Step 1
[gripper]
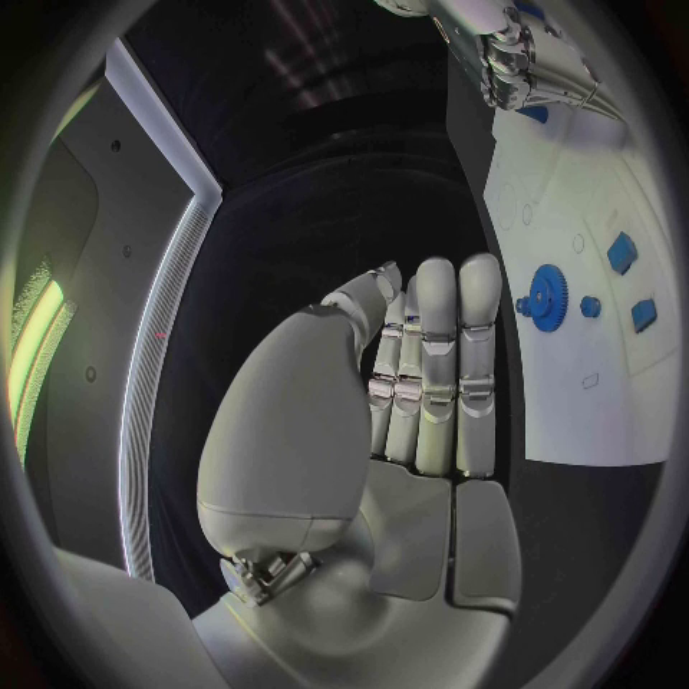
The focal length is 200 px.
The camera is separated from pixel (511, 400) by 0.243 meters.
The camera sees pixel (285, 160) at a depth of 1.092 meters.
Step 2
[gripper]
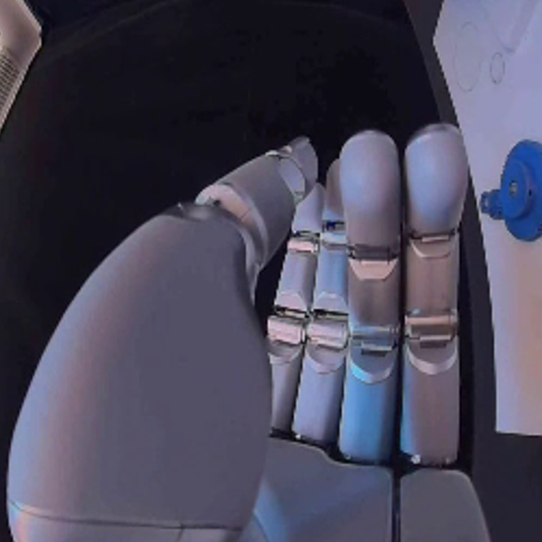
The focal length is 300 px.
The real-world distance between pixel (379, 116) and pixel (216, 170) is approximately 0.355 meters.
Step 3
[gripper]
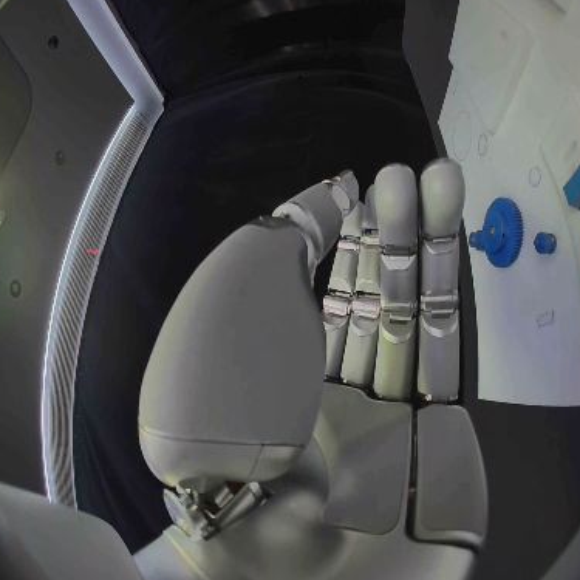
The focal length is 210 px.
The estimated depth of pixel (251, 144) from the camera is 0.736 meters.
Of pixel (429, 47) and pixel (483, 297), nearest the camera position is pixel (483, 297).
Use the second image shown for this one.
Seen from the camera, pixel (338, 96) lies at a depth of 0.588 meters.
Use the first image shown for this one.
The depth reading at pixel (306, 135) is 1.005 meters.
